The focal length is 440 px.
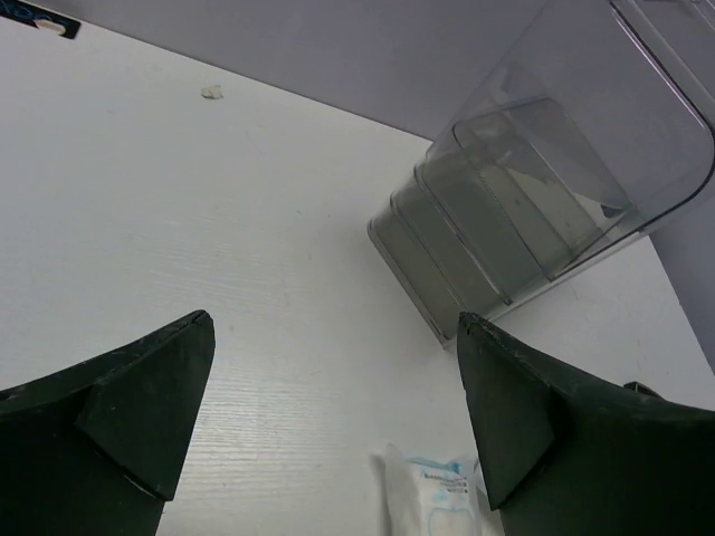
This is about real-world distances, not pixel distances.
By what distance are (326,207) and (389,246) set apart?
0.089 m

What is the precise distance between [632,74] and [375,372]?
1.068ft

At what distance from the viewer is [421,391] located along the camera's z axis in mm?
460

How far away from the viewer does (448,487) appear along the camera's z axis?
1.228ft

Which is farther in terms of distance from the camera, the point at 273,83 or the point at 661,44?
the point at 273,83

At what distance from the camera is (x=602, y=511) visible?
0.219 ft

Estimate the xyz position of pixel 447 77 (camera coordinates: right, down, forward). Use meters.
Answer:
(0.133, -0.265, 0.593)

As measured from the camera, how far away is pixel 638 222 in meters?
0.312

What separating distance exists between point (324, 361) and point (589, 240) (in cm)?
25.6

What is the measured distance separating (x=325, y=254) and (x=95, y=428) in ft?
1.361

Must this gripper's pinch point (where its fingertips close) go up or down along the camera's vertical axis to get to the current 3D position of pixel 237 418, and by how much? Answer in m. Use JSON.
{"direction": "down", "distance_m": 0.107}

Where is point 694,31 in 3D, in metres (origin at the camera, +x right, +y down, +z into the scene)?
(0.431, -0.300, 0.543)

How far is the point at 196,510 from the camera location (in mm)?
326

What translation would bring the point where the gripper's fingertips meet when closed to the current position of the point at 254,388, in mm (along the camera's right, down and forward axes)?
(-79, 86, 239)

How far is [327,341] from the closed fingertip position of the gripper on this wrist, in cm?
29.8

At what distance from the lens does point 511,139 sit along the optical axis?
362 millimetres

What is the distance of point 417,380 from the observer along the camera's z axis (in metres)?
0.464

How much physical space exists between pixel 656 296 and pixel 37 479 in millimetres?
895

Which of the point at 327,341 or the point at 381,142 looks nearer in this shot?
the point at 327,341

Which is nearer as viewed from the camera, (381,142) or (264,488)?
(264,488)

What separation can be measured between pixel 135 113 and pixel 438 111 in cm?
40.5

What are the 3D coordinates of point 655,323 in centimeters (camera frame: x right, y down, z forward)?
(50.0, 8.3, 70.8)

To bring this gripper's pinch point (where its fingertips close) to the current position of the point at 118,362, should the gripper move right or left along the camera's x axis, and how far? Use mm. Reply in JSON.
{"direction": "left", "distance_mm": 46}

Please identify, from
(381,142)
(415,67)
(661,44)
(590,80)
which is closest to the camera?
(661,44)

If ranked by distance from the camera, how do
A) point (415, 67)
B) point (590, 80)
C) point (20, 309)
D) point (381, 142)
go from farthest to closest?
point (381, 142), point (415, 67), point (20, 309), point (590, 80)

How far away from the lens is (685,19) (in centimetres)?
52.8

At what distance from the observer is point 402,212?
1.565ft
